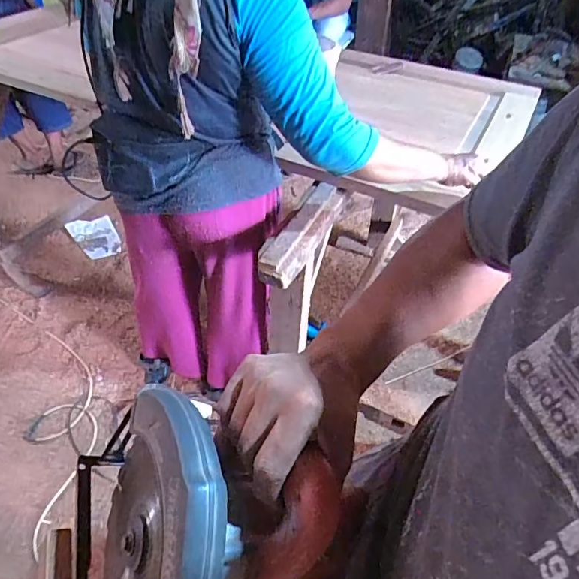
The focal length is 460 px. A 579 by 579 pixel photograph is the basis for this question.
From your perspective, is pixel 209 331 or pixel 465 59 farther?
pixel 465 59

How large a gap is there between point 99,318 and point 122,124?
3.642 feet

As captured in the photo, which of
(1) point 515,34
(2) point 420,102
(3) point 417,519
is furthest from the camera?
(1) point 515,34

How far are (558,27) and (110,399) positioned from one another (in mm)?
2462

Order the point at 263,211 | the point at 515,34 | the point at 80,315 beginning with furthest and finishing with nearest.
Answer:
the point at 515,34, the point at 80,315, the point at 263,211

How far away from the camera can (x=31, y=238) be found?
6.456ft

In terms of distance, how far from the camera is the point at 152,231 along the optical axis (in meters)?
1.031

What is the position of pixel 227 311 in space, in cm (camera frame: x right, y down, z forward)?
(-16.3, 5.8, 122.5)

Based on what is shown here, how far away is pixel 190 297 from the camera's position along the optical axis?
49.88 inches

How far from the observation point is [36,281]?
1.852 meters

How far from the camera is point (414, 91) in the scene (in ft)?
4.264

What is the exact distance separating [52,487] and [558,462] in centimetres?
145.6

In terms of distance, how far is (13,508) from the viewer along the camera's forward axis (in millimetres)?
1265

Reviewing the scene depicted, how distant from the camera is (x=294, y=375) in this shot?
1.121ft

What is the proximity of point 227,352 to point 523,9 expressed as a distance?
2084 mm

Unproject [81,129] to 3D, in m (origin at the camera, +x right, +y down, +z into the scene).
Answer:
(-1.084, -0.833, 2.424)

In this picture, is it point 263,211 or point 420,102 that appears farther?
point 420,102

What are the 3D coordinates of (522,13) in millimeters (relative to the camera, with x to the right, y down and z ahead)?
(1064, -1260, 2122)

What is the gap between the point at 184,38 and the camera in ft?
2.225

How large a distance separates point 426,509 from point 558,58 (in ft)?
7.280

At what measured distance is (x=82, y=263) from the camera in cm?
197.8

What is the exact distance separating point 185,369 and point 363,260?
0.891 metres

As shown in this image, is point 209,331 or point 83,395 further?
point 83,395
